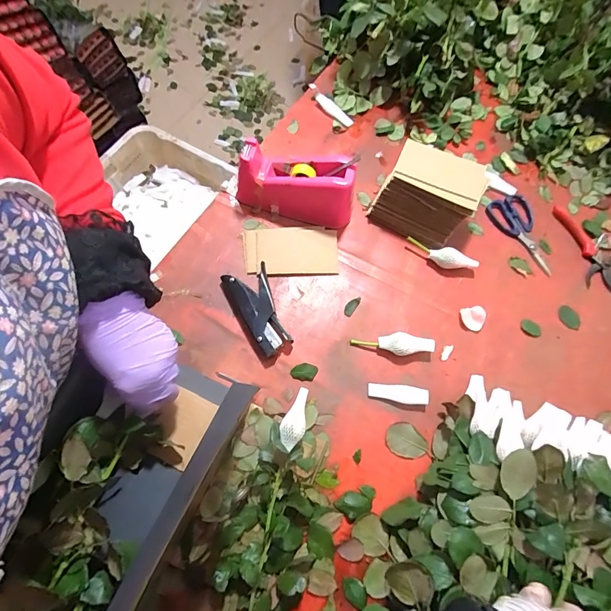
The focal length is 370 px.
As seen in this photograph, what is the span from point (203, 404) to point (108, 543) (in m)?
0.159

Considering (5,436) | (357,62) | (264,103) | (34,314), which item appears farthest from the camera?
(264,103)

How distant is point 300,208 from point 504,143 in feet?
1.509

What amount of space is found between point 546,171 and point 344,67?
0.469 m

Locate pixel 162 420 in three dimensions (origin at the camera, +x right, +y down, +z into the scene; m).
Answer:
(-0.167, 0.135, 0.433)

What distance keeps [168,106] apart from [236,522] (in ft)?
6.057

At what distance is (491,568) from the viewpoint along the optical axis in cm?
41.0

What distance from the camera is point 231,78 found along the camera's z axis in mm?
1797

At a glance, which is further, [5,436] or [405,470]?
[405,470]

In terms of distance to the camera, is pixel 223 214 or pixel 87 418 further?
pixel 223 214

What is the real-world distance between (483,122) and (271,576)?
2.924ft

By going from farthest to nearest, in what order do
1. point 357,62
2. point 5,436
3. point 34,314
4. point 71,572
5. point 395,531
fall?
1. point 357,62
2. point 395,531
3. point 71,572
4. point 34,314
5. point 5,436

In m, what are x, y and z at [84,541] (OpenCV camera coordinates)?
(-0.223, 0.238, 0.373)

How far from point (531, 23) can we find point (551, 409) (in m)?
0.838

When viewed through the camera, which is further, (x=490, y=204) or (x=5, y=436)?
(x=490, y=204)

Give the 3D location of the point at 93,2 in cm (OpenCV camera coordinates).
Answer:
(-110.5, -157.8, 192.5)

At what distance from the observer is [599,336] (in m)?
0.617

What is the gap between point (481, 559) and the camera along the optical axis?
1.340ft

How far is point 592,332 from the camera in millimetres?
620

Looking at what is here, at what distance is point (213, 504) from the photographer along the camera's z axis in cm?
46.0

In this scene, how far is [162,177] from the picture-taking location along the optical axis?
1.310 meters

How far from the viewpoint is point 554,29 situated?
78.4 cm

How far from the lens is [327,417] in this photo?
1.761ft
